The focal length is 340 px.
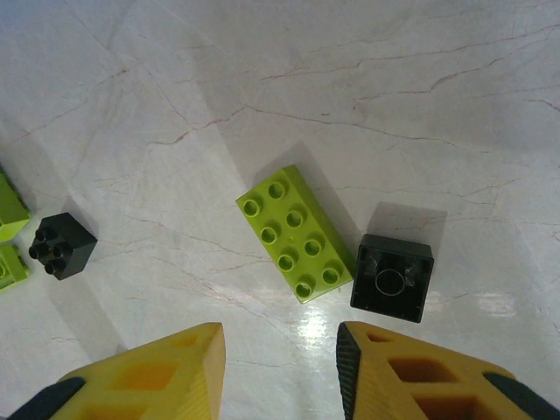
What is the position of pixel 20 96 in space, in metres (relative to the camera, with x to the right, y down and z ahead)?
(-0.177, -0.079, 0.236)

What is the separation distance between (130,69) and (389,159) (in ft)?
0.516

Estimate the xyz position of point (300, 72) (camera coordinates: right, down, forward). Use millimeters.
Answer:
(12, -69, 170)

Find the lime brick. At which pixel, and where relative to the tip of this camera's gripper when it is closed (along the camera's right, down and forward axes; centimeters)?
(296, 232), offset (0.8, -2.5, 7.6)

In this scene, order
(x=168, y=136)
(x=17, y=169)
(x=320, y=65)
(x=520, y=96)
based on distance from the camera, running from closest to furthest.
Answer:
(x=520, y=96) → (x=320, y=65) → (x=168, y=136) → (x=17, y=169)

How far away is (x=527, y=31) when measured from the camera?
0.137m

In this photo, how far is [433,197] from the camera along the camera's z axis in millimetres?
162

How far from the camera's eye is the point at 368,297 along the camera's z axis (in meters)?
0.160

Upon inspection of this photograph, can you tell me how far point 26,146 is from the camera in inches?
9.63

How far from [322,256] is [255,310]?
0.067m

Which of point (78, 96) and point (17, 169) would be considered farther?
point (17, 169)

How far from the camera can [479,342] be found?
170 millimetres

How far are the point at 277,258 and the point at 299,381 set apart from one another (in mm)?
89

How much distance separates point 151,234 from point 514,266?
0.664ft

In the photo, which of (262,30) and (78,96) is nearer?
(262,30)

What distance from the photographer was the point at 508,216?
0.154 m

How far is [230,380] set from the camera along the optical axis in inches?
8.98

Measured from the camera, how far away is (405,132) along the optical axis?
160 mm

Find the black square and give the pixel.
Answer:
[393,276]
